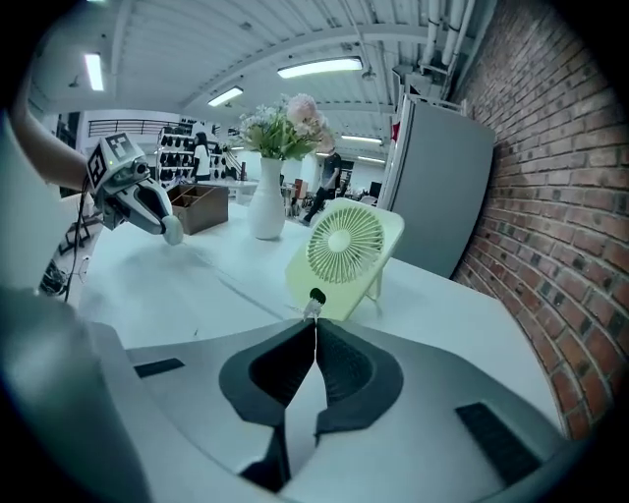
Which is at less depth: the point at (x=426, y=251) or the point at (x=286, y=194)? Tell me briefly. That would be the point at (x=426, y=251).
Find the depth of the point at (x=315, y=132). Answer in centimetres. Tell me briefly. About 26.7 cm.
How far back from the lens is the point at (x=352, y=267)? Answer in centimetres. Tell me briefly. Around 18.2 cm.
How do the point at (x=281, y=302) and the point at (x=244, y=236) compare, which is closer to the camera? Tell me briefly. The point at (x=281, y=302) is in front.
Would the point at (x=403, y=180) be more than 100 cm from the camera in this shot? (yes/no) No
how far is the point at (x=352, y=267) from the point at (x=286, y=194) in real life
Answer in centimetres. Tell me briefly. My estimate is 358.3 cm.
